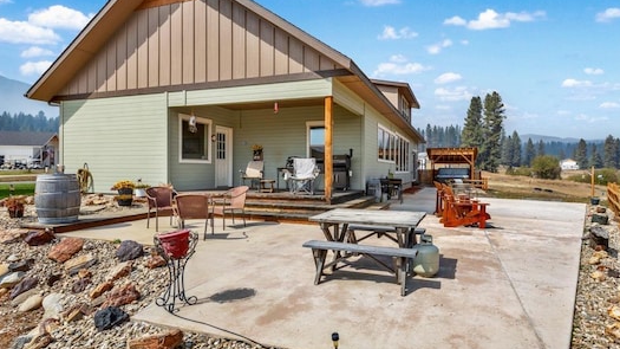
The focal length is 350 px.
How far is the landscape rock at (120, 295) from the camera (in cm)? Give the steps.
Edge pixels: (103, 304), (139, 291)
True size: about 37.6 cm
Size in pixels = sqrt((139 - 103)^2 + (304 - 291)^2) = 38 px
Distance = focal length * true size / size in pixels = 350 * 37.6 / 38 = 346.3 cm
